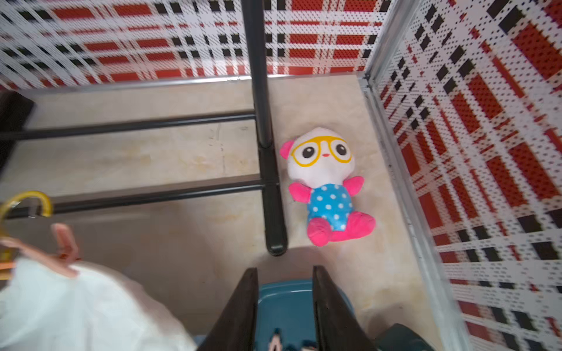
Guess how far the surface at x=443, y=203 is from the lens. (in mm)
385 millimeters
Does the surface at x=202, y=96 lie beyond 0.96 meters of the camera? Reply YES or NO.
NO
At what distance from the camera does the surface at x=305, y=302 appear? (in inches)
12.5 inches
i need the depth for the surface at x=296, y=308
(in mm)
315 millimeters
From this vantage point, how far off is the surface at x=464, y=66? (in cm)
32.1 centimeters
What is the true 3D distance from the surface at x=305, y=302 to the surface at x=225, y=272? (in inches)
5.6 inches
